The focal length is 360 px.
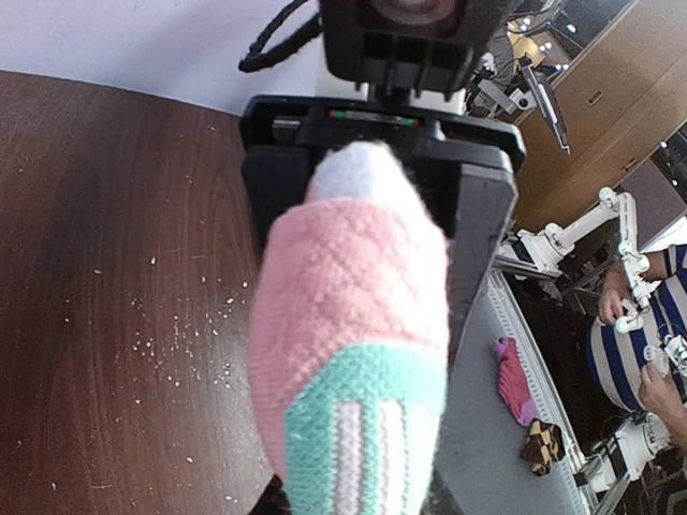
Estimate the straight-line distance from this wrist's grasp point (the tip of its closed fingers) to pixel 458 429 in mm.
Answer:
442

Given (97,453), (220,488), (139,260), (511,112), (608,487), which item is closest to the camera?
(97,453)

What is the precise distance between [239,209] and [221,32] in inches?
13.36

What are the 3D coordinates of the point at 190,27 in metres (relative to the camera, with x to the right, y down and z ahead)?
(-0.282, -0.419, 0.490)

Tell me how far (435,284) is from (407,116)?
2.73 inches

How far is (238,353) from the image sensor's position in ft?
1.227

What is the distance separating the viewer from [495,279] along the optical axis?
2.599ft

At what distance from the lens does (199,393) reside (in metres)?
0.323

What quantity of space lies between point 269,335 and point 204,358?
32.1cm

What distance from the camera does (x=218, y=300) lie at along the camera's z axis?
0.396 metres

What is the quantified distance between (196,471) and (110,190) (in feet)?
1.151

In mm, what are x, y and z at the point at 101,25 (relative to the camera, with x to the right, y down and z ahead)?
(-439, -425, 427)

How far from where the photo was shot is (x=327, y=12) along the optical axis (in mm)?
62

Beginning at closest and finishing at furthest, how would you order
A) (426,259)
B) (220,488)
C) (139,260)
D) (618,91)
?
(426,259) → (220,488) → (139,260) → (618,91)

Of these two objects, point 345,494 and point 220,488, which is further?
point 220,488

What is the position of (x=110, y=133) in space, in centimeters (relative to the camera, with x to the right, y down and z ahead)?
(-36.5, -20.3, 43.4)

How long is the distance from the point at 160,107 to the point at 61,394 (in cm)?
49.2

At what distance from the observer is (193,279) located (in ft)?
1.290

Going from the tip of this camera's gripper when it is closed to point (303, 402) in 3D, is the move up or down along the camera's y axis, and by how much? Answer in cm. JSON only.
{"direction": "up", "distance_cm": 3.0}

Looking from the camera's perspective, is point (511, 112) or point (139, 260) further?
point (511, 112)

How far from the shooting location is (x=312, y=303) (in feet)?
0.220

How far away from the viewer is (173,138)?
0.504 m

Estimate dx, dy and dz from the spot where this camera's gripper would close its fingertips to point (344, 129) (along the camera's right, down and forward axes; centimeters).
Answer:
(-0.4, -9.7, 1.6)

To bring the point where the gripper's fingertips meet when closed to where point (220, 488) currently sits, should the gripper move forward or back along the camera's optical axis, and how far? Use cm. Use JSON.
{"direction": "forward", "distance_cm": 18.4}

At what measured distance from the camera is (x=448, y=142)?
10.8 centimetres

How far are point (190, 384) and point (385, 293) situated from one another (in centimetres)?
32.4
